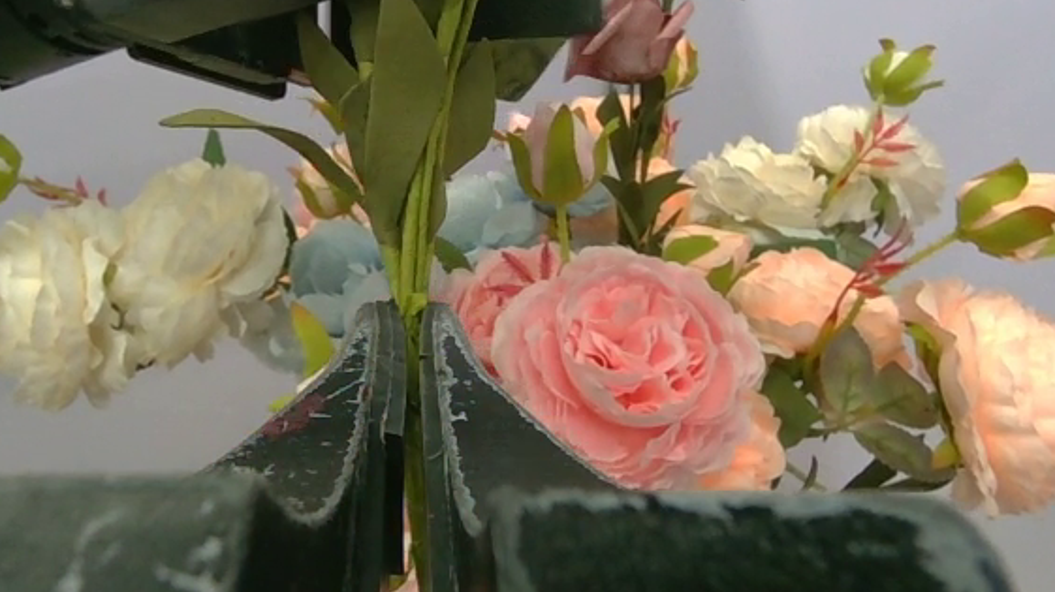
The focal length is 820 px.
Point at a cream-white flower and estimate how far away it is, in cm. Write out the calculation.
Location: (49, 337)
Opposite edges: (39, 215), (55, 408)
Size in pixels = sqrt((55 - 39)**2 + (408 - 215)**2) = 194 px
Real size ~ 6.8 cm
Depth = focal length * real size / size in pixels = 820 * 6.8 / 194 = 28.7 cm
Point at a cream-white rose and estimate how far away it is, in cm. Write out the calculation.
Location: (204, 218)
Opposite edges: (130, 321), (263, 177)
Size in pixels = sqrt((263 - 130)**2 + (321 - 177)**2) = 196 px
Real size ~ 6.7 cm
Depth = focal length * real size / size in pixels = 820 * 6.7 / 196 = 28.0 cm
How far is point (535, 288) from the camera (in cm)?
25.2
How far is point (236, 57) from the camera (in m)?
0.197
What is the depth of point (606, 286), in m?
0.239
